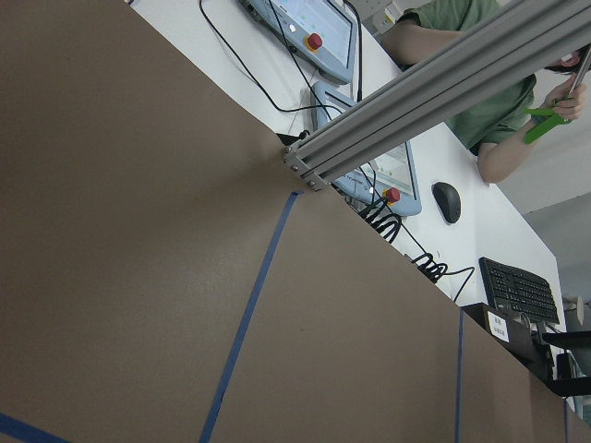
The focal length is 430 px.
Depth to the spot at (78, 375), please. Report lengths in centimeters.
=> ~32.3 cm
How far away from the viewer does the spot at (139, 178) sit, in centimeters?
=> ~41.2 cm
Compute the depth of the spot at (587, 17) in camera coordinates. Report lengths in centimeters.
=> ~34.6 cm
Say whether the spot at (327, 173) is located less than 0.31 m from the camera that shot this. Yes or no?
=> no
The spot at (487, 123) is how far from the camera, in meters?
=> ~1.324 m
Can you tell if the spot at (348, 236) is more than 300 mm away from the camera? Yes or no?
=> yes
